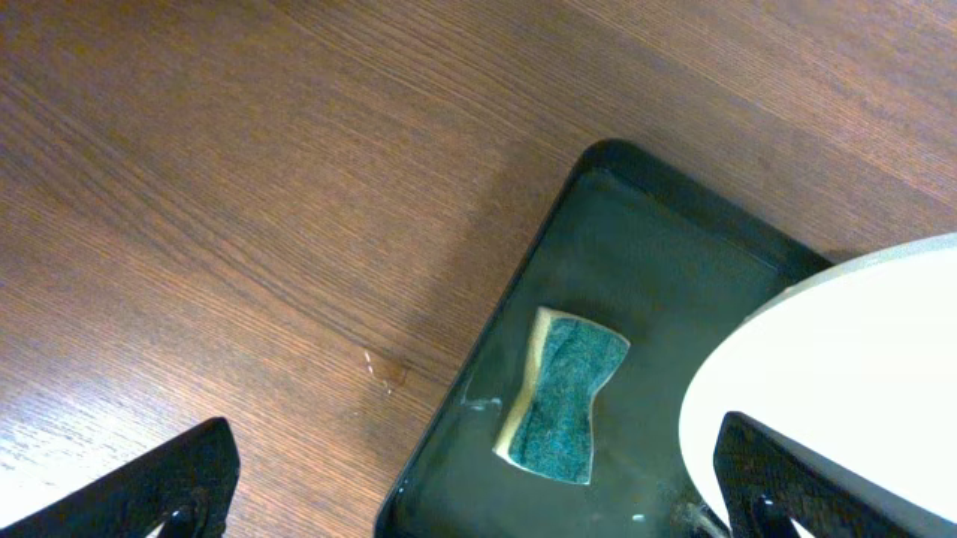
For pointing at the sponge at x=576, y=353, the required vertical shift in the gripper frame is down.
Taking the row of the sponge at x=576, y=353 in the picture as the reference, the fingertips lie below it.
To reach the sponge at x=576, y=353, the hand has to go right.
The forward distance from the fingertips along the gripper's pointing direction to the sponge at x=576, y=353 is 15.8 centimeters.
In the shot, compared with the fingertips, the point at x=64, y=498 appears lower.
